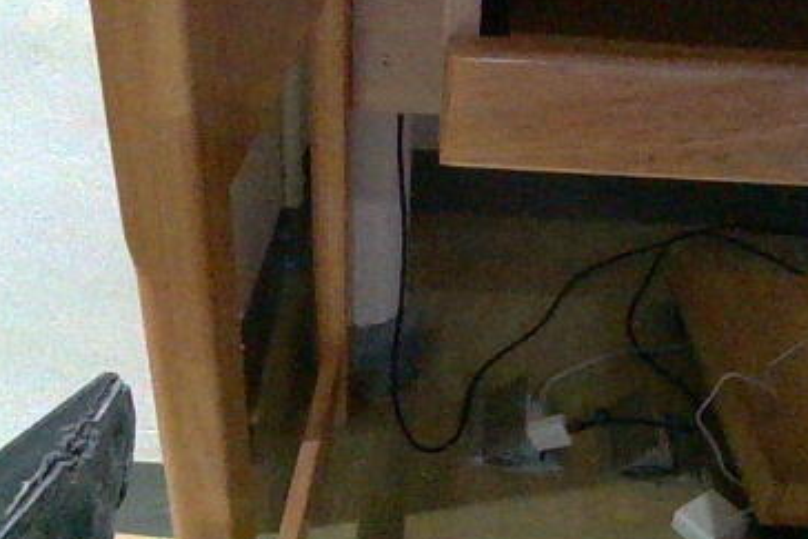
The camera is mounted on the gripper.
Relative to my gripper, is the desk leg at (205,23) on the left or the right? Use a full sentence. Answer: The lateral correction needed for the desk leg at (205,23) is to the left.
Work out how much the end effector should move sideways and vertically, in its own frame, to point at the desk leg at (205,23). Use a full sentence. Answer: The sideways and vertical offset from the gripper's axis to the desk leg at (205,23) is 8.6 centimeters to the left and 3.4 centimeters down.
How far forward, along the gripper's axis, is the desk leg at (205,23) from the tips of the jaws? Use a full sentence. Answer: Moving straight along its axis, the tool tip reaches the level of the desk leg at (205,23) after 26.4 centimeters.
